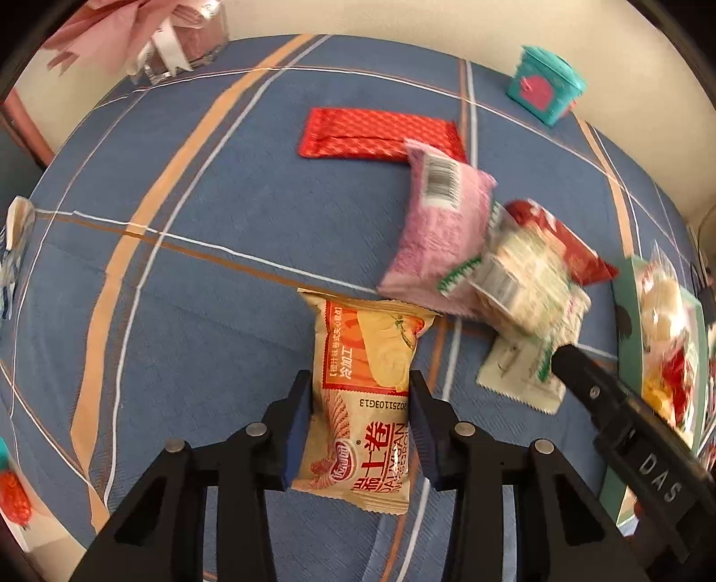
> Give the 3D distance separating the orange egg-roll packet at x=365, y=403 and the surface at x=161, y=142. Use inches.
11.1 in
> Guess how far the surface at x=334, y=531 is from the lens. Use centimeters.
11.2 cm
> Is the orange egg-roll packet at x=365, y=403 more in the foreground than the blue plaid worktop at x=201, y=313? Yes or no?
Yes
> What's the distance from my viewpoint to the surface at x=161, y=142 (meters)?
0.176 m
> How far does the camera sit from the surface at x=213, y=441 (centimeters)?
12.2 cm
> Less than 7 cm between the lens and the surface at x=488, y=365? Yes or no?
No
